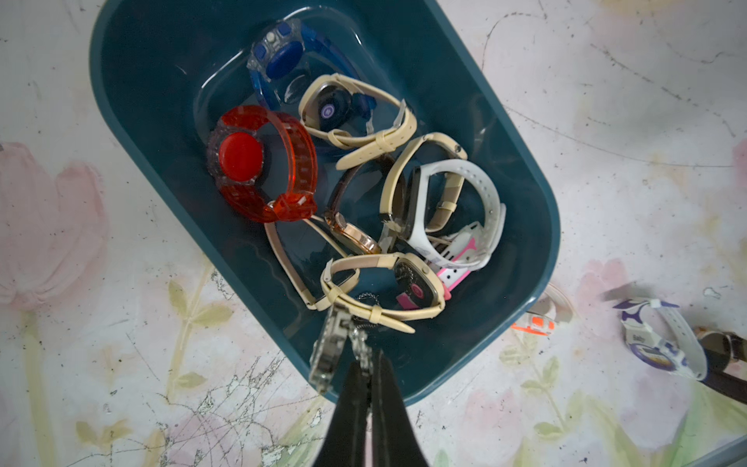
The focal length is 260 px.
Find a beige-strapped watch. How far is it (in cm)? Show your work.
Location: (382, 141)
Opposite edges: (324, 75), (384, 153)
Apparent size = sqrt((384 - 324)^2 + (153 - 75)^2) = 98 px
True size: about 5.9 cm
Depth = focal length * true size / apparent size = 260 * 5.9 / 98 = 15.7 cm
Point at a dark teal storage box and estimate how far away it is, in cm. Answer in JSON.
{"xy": [162, 44], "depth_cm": 14.7}
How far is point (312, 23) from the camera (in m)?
0.185
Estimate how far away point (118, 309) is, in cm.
19.0
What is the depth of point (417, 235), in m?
0.148
